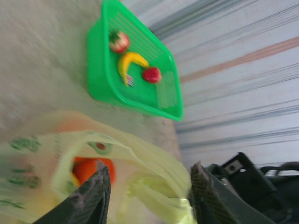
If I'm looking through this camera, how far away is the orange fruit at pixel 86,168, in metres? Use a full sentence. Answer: In this image, the depth of the orange fruit at pixel 86,168 is roughly 0.306 metres.
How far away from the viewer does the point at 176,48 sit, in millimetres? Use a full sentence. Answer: Measured from the camera, the point at 176,48 is 826 millimetres away.
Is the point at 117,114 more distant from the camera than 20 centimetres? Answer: yes
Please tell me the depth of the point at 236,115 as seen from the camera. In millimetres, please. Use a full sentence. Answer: From where the picture was taken, the point at 236,115 is about 721 millimetres away.
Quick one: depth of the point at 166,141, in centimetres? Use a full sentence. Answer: The point at 166,141 appears at a camera distance of 68.9 centimetres.
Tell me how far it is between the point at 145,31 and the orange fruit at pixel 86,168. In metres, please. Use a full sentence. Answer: A string stretched from the point at 145,31 to the orange fruit at pixel 86,168 would measure 0.412 metres.
